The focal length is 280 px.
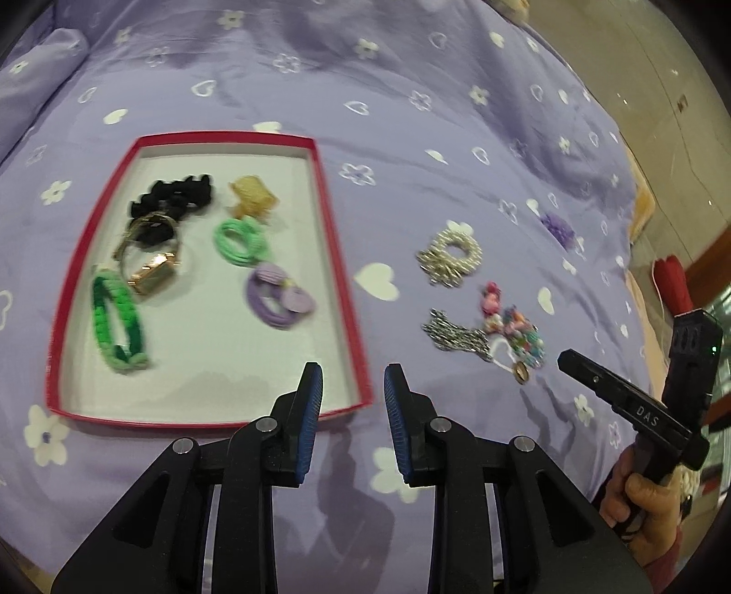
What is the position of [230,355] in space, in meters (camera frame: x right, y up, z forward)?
(-0.080, -0.036, 0.170)

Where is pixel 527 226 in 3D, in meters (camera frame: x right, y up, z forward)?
(0.284, 0.119, 0.381)

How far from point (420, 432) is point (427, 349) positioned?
0.468ft

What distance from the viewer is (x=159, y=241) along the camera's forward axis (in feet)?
0.616

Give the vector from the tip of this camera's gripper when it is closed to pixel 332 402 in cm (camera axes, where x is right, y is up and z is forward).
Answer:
(-1.3, -3.1, 4.3)

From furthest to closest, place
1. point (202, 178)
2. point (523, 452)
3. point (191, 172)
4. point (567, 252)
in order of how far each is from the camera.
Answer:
point (567, 252)
point (191, 172)
point (202, 178)
point (523, 452)

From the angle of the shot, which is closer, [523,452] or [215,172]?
[523,452]

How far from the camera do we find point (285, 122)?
0.322m

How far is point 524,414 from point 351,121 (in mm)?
417

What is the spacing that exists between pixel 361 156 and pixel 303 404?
0.327m

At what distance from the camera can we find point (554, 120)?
41.4 centimetres

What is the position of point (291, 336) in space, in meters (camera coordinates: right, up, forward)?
(-0.042, -0.025, 0.190)

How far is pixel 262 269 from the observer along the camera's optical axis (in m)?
0.190

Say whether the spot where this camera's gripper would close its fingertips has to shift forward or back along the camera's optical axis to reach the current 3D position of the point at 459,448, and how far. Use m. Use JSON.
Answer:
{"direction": "back", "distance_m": 0.063}

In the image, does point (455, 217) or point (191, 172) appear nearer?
point (191, 172)

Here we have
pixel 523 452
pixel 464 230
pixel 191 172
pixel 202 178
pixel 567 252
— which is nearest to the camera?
pixel 523 452

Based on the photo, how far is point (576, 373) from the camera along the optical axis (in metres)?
0.162

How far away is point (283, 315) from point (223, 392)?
0.219 ft

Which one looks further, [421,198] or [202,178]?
[421,198]

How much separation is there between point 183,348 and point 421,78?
55.8 cm

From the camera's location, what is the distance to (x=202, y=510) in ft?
0.172

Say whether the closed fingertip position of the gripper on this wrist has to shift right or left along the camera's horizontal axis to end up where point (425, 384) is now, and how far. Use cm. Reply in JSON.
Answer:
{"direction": "right", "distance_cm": 5.4}

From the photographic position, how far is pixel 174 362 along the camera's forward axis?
0.154 m

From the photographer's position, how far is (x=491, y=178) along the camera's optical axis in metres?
0.413

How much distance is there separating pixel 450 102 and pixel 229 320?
0.540 meters

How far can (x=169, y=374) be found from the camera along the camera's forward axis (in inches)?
5.86

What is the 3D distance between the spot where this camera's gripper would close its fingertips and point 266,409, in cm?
6.8
